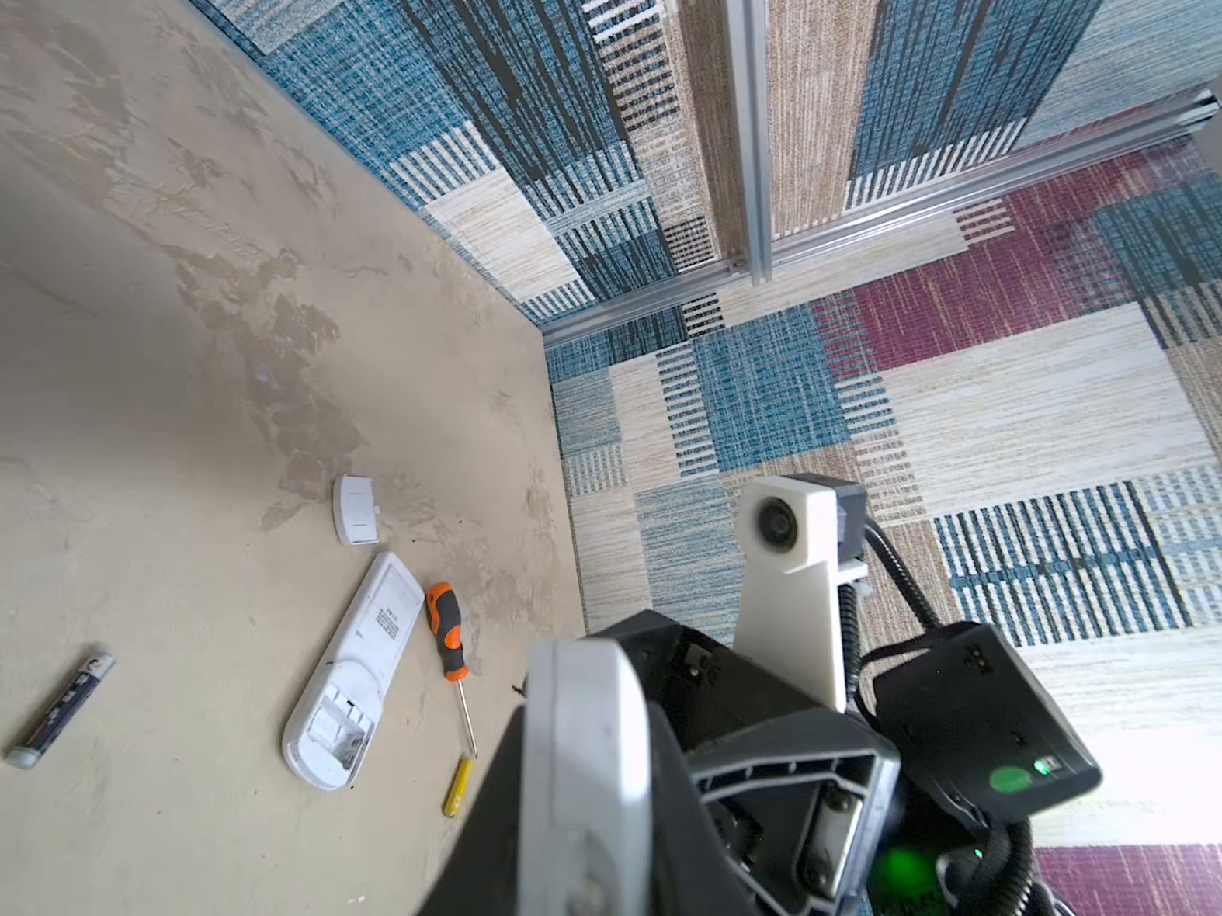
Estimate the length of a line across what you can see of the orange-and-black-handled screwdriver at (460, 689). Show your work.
Real size ≈ 15.7 cm
Edges: (437, 584), (476, 756)
Size in the image = √((476 − 437)² + (756 − 584)²) = 176 px
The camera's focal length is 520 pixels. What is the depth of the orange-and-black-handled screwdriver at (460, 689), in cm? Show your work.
Distance from the camera = focal length × real size / size in the image = 520 × 15.7 / 176 = 46.4 cm
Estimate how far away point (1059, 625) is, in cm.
63.0
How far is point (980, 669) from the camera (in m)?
0.22
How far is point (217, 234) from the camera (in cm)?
34.7
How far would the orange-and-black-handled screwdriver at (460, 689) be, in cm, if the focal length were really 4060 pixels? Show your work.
Distance from the camera = focal length × real size / size in the image = 4060 × 15.7 / 176 = 362.2 cm
